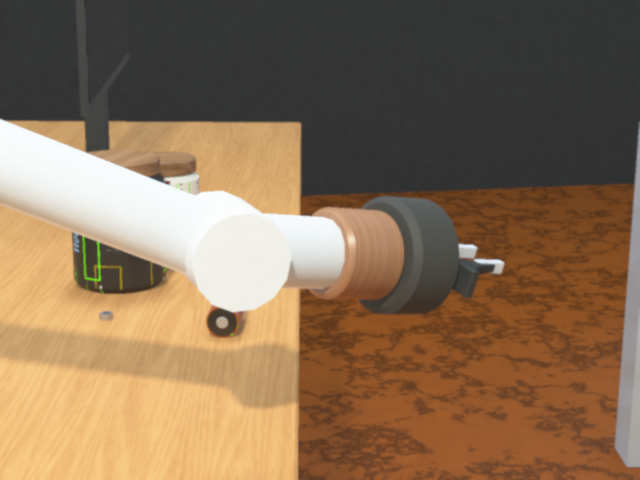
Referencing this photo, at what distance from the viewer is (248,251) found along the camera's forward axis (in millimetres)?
639

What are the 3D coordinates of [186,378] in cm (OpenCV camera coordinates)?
(-9.4, 9.7, 81.3)

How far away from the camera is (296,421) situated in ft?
2.437

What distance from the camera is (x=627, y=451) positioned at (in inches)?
89.59

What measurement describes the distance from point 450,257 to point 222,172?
85.6 centimetres

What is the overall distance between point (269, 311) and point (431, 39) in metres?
3.860

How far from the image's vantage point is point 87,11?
45.74 inches

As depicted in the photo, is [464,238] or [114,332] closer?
[114,332]

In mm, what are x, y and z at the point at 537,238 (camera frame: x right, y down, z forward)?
(767, -5, 4077)

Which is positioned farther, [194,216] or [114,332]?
[114,332]

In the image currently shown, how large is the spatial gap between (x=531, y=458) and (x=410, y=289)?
66.88 inches

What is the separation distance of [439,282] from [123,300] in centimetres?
36.0

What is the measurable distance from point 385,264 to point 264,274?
92 millimetres

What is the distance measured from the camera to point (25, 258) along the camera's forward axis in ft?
3.669

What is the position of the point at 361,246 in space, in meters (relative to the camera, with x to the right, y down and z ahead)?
(0.025, 0.004, 0.693)

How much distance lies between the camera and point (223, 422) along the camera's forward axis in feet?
2.422

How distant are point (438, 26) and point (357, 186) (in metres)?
0.727

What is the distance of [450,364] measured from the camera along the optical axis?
2.841 metres

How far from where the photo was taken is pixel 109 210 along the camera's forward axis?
631 millimetres

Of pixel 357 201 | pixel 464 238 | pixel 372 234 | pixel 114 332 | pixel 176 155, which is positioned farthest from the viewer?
pixel 357 201

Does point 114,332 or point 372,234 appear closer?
point 372,234

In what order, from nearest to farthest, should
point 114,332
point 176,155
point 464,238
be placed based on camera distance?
point 114,332 → point 176,155 → point 464,238

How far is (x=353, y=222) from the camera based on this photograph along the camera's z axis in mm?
698
